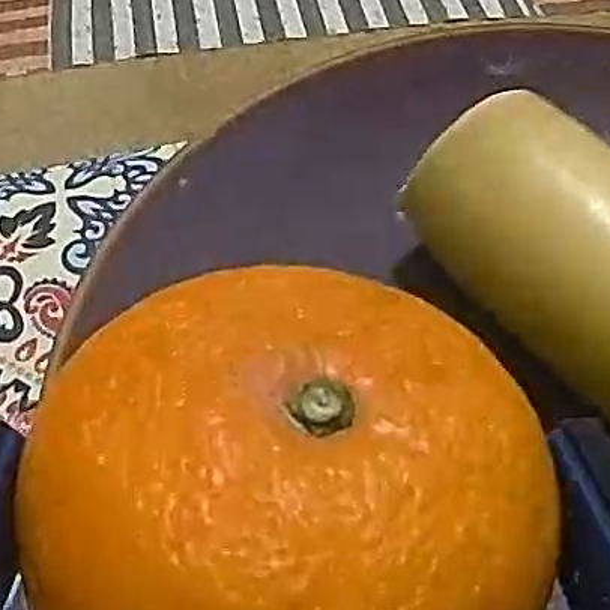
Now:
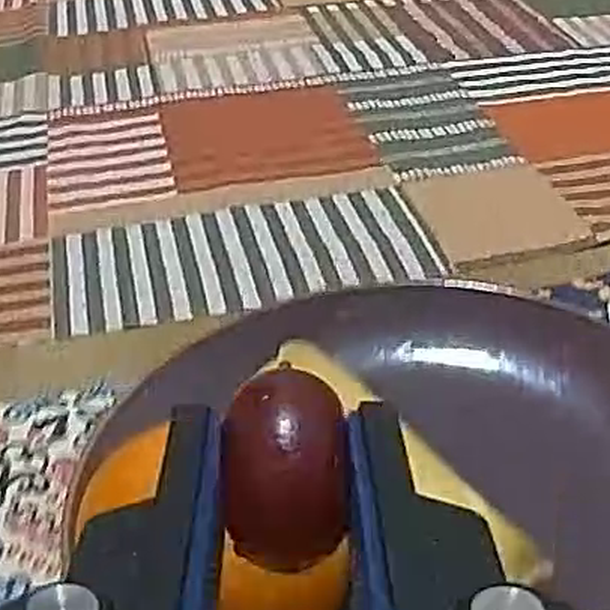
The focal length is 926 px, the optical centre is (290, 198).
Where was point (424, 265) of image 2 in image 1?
[503, 1]
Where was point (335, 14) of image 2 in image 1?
out of view
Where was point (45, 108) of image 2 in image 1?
out of view
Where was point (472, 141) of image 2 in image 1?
out of view
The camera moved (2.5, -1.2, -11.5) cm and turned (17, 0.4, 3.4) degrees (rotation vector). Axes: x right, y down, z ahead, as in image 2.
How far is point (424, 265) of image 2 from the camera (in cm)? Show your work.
In image 1: (503, 1)
Lens distortion: too large to triangulate
Depth by eye ≈ 66.9 cm
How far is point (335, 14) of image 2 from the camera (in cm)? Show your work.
In image 1: out of view, so can't triangulate
Depth by eye ≈ 109.2 cm
